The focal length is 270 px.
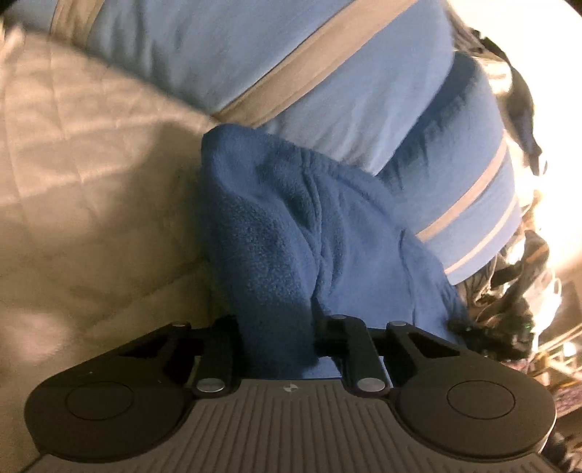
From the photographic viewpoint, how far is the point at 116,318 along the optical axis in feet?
0.383

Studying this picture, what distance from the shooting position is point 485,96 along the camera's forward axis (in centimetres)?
28.7

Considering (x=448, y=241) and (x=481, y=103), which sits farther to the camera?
(x=448, y=241)

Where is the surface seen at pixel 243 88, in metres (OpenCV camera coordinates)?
(-0.042, -0.137, 0.204)

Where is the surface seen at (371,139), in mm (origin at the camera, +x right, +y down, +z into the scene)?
(91, -119, 277)

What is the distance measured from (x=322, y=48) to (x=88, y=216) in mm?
220

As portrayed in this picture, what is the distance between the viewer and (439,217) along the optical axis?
41.2 centimetres

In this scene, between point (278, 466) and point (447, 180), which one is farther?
point (447, 180)

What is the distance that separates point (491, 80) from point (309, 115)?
1.469ft

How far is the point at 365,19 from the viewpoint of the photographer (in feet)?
0.561

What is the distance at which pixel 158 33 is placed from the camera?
13.8 cm

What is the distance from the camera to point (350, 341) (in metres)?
0.081

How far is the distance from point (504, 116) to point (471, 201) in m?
0.251

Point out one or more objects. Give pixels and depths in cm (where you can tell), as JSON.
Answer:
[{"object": "cream quilt", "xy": [80, 175], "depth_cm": 12.4}, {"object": "light blue pillow", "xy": [255, 58], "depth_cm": 18.1}, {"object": "dark blue fleece", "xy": [276, 226]}]

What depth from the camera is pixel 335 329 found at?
9.5cm

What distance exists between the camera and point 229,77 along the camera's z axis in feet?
0.629

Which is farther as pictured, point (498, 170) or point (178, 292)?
point (498, 170)

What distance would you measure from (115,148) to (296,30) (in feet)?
0.549
